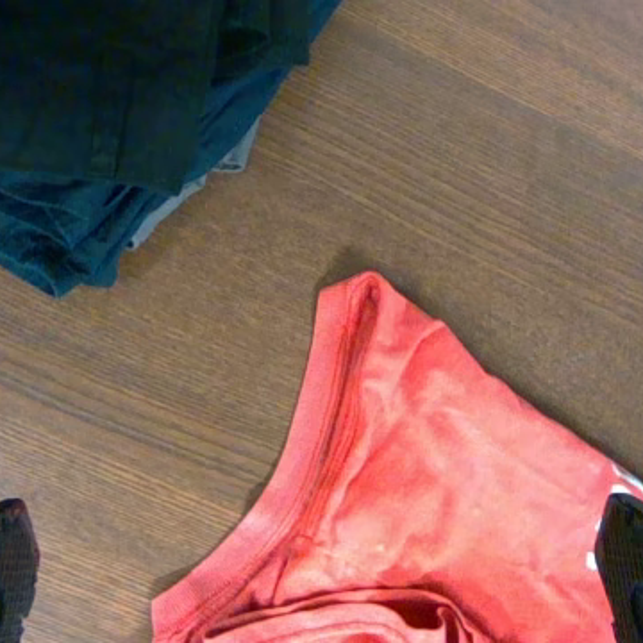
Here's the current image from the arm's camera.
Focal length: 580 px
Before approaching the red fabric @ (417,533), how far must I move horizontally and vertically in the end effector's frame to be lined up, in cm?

right 5.0 cm / down 15.7 cm

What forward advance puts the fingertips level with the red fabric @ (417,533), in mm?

151 mm

